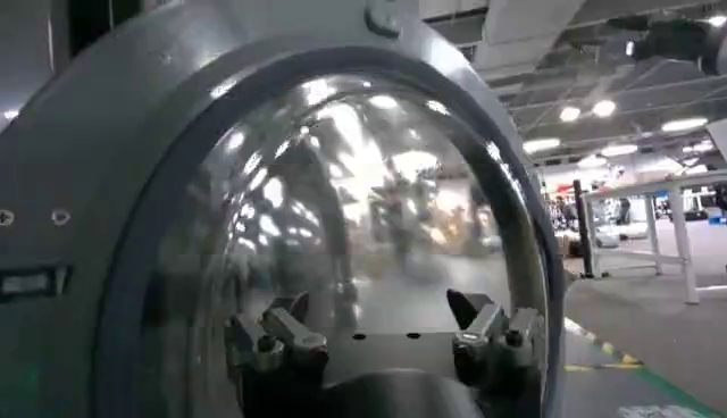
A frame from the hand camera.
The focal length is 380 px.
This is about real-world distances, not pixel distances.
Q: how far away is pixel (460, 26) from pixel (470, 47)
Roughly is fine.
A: 0.4 m.
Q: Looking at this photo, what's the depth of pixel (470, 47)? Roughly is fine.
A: 6.7 m.
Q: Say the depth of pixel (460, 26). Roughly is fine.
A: 6.5 m.
